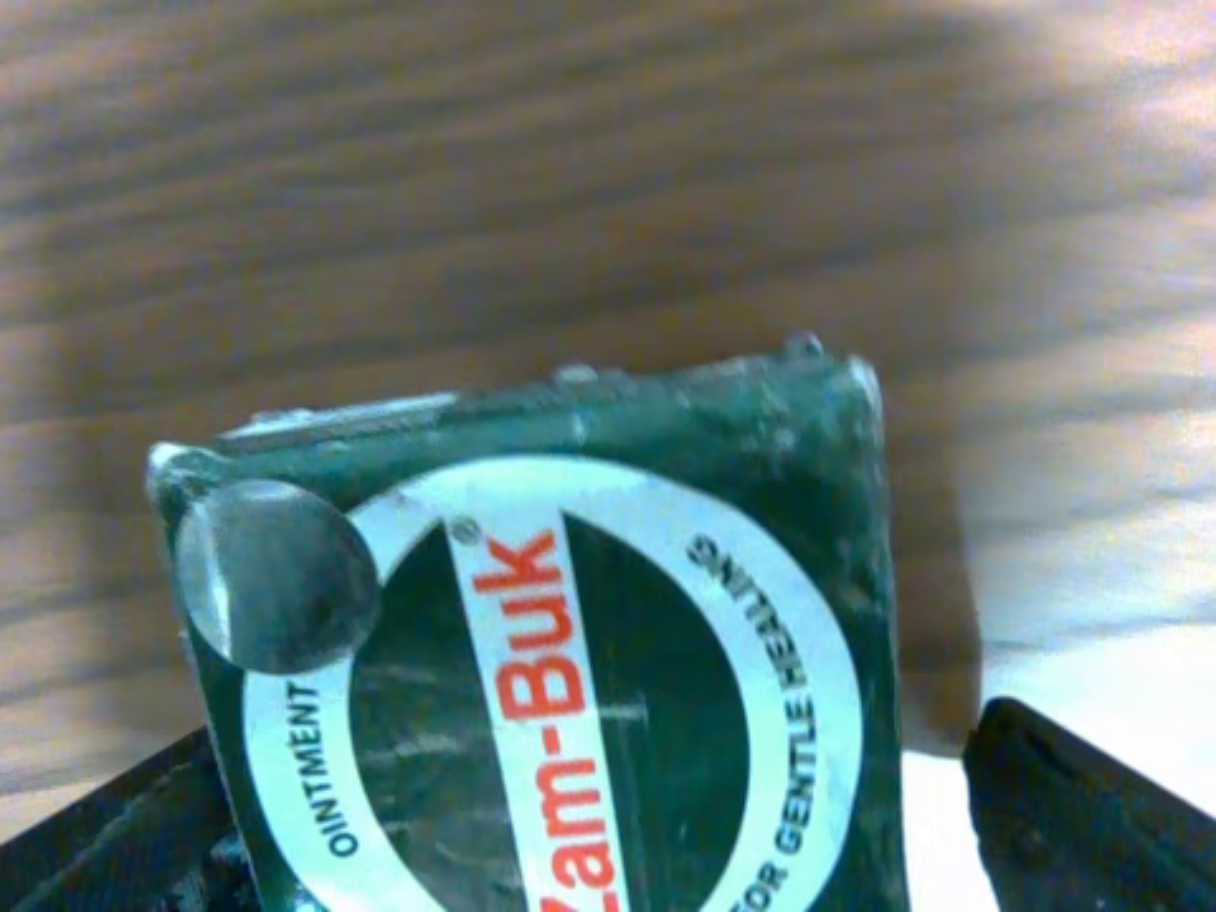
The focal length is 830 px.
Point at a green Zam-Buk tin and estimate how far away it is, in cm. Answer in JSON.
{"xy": [535, 591], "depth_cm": 6.6}
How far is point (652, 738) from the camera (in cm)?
6.9
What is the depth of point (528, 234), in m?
0.087
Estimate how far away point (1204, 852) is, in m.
0.064
